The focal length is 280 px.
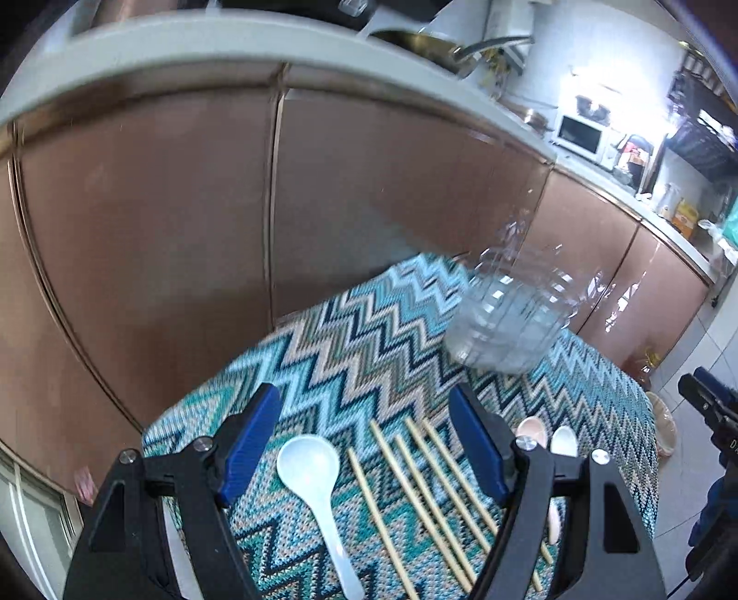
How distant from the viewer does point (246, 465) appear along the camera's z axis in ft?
0.25

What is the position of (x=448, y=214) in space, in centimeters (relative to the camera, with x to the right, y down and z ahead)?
(16.9, -19.5, 53.3)

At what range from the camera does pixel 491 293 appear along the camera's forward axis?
0.28 metres

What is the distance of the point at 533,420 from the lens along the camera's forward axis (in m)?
0.25

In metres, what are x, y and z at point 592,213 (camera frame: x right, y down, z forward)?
(0.912, -0.393, 0.814)

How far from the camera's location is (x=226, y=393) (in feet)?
0.81

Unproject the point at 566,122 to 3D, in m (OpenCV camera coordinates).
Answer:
(1.151, -1.073, 1.030)

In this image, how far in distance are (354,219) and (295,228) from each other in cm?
9.2

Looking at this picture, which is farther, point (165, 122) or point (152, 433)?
point (152, 433)

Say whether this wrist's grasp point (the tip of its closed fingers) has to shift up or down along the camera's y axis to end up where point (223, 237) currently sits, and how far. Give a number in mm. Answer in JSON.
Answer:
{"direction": "up", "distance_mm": 110}

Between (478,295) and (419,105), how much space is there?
0.885 ft

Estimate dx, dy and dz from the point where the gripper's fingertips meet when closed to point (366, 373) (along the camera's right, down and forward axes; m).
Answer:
(0.002, 0.033, 0.173)

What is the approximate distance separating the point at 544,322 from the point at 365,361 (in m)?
0.21

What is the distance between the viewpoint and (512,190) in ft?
2.31

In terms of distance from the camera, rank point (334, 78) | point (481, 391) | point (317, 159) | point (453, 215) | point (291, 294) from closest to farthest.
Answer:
1. point (334, 78)
2. point (317, 159)
3. point (481, 391)
4. point (291, 294)
5. point (453, 215)

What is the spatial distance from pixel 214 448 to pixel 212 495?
0.063ft

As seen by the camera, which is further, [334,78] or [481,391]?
[481,391]

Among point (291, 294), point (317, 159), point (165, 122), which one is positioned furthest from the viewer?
point (291, 294)

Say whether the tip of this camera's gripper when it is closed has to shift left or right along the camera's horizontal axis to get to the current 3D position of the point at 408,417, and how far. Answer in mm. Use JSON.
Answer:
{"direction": "right", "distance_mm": 44}

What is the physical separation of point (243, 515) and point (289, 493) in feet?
0.15

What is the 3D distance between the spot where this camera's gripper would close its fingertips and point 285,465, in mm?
126

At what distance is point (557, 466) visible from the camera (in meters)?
0.06

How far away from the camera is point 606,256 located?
82.5 centimetres

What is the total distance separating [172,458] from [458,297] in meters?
0.45

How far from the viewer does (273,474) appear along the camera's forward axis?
0.20 metres

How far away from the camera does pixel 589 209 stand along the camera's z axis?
32.28 inches

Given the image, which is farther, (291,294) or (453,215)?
(453,215)
